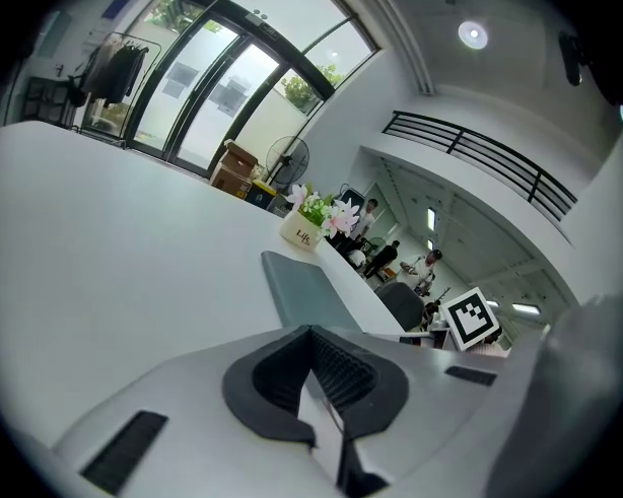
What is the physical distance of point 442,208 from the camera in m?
2.857

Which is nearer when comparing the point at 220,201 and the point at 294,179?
the point at 220,201

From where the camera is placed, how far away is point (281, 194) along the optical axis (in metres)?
2.683

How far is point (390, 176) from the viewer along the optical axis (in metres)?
3.882

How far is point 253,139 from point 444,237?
581.4 cm

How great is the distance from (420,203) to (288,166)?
3.650 m

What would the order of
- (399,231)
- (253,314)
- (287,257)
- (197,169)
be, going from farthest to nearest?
1. (399,231)
2. (197,169)
3. (287,257)
4. (253,314)

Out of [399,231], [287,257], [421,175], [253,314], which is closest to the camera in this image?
[253,314]

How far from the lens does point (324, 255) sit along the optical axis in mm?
526

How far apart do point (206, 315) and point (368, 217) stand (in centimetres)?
310.7

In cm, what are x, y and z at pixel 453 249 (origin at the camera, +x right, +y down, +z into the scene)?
(474.6, -2.5, 410.3)

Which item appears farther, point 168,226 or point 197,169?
point 197,169

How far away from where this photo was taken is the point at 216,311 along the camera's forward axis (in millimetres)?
136

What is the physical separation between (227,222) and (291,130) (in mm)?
3014

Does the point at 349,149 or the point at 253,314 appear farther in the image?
the point at 349,149

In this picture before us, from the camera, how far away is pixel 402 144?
232.1 cm

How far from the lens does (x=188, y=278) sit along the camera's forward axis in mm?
140

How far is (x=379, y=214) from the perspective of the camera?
16.371ft

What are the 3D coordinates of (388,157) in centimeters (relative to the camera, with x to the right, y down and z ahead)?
(151.3, -181.3, 261.5)

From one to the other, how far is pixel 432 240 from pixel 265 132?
632.2 cm

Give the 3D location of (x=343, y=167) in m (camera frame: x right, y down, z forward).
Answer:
(0.698, -1.774, 3.104)

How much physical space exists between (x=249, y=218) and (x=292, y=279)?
8.27 inches

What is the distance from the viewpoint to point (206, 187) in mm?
348
